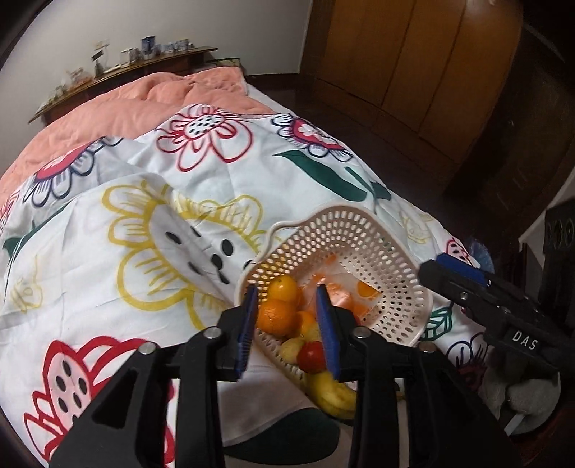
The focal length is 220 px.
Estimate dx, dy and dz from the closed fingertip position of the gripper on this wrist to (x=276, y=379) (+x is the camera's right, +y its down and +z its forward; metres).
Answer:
(-0.006, 0.067, 0.003)

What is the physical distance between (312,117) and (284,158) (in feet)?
6.81

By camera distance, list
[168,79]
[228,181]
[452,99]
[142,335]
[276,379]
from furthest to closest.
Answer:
[452,99]
[168,79]
[228,181]
[276,379]
[142,335]

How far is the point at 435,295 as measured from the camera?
0.23 metres

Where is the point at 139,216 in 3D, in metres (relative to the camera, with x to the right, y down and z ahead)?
(-0.137, -0.018, 0.175)

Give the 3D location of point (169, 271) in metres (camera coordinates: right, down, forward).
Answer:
(-0.091, 0.028, 0.155)

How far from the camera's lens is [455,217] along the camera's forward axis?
4.134 feet

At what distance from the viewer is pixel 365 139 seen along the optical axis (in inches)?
67.42

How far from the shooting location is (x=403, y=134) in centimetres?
140.8

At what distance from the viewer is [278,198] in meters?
0.30

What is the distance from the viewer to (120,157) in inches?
10.00

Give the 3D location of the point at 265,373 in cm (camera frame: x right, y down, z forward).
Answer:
(-1.4, 9.6, 13.3)

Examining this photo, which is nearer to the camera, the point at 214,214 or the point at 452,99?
the point at 214,214

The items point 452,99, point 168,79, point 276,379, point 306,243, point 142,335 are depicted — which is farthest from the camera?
point 452,99

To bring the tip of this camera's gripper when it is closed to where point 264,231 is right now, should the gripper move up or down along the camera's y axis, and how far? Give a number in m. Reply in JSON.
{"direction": "up", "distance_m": 0.041}

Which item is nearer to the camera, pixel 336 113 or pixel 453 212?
pixel 453 212

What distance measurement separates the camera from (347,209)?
0.691ft

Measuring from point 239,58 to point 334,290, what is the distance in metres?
3.00

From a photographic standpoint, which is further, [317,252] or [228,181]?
[228,181]

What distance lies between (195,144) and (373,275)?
1.094 ft

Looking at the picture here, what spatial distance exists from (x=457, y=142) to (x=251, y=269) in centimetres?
159.5

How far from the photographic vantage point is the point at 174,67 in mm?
1419

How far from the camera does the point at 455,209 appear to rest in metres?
1.27

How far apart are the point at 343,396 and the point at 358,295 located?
10.2 centimetres

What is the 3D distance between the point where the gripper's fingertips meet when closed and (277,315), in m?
0.07

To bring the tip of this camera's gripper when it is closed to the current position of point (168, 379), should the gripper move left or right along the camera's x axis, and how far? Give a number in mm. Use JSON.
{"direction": "left", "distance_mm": 44}

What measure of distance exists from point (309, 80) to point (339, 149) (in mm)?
2806
